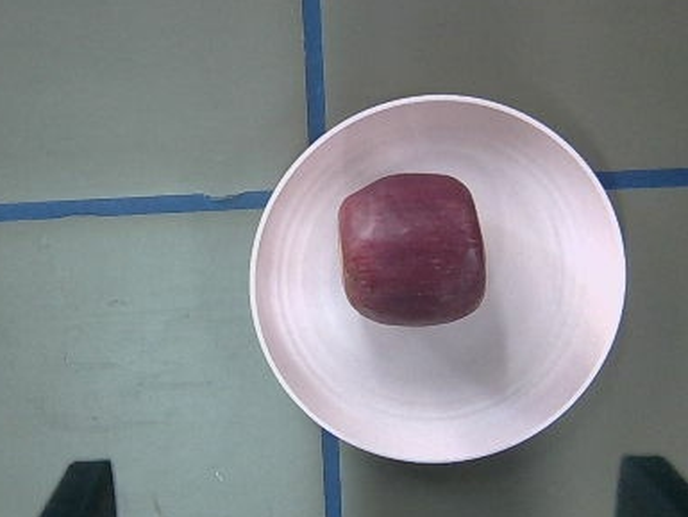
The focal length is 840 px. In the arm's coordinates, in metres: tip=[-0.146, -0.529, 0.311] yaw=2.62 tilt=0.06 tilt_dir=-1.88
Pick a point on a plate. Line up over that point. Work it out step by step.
Plate: pixel (461, 389)
Going straight down, the gripper lands at: (346, 282)
Error right in the picture: about 0.066 m
Error up in the picture: about -0.071 m
Picture right, in the arm's axes = (cos(yaw), sin(yaw)) = (cos(2.62), sin(2.62)) = (-0.867, 0.498)
Picture up, in the arm's axes = (-sin(yaw), cos(yaw)) = (-0.498, -0.867)
Move = error right * picture right + error up * picture up = 0.066 * (-0.867, 0.498) + (-0.071) * (-0.498, -0.867) = (-0.022, 0.094) m
Target = tip + move = (-0.146, -0.529) + (-0.022, 0.094) = (-0.168, -0.435) m
Length of the move = sqrt((-0.022)^2 + 0.094^2) = 0.097 m
Lined up before moving (within 0.02 m)? 0.097 >= 0.02, so no
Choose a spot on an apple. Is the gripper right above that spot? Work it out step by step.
Apple: pixel (410, 226)
Going straight down, the gripper lands at: (346, 282)
Error right in the picture: about 0.029 m
Error up in the picture: about 0.027 m
Picture right, in the arm's axes = (cos(yaw), sin(yaw)) = (cos(2.62), sin(2.62)) = (-0.867, 0.498)
Picture up, in the arm's axes = (-sin(yaw), cos(yaw)) = (-0.498, -0.867)
Move = error right * picture right + error up * picture up = 0.029 * (-0.867, 0.498) + 0.027 * (-0.498, -0.867) = (-0.039, -0.009) m
Target = tip + move = (-0.146, -0.529) + (-0.039, -0.009) = (-0.185, -0.538) m
Length of the move = sqrt((-0.039)^2 + (-0.009)^2) = 0.040 m
Lined up (within 0.02 m)? 0.040 >= 0.02, so no
